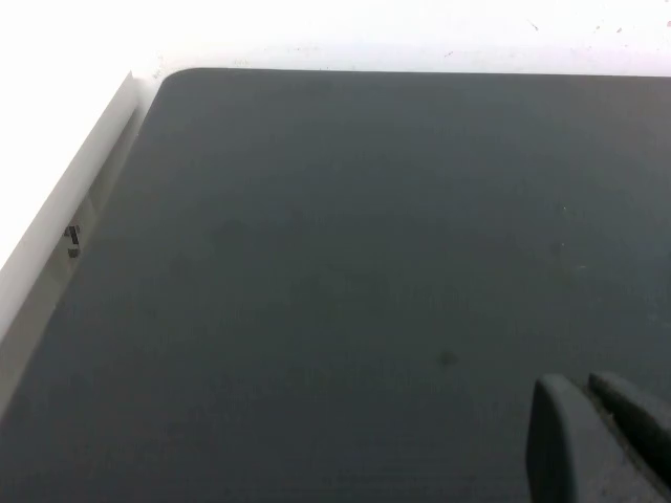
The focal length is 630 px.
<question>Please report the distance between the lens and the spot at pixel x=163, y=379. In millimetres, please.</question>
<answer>313mm</answer>
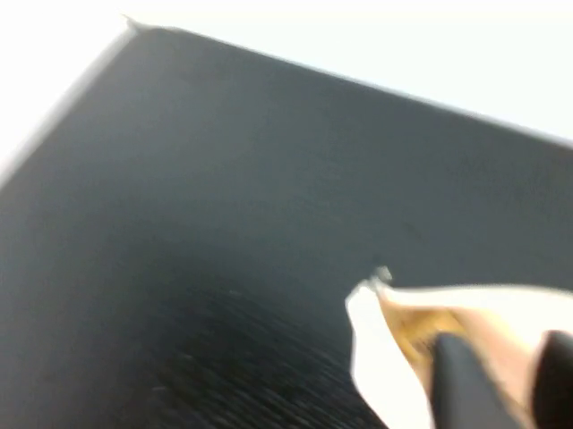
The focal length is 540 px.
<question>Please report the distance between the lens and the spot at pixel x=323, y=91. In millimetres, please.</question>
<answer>479mm</answer>
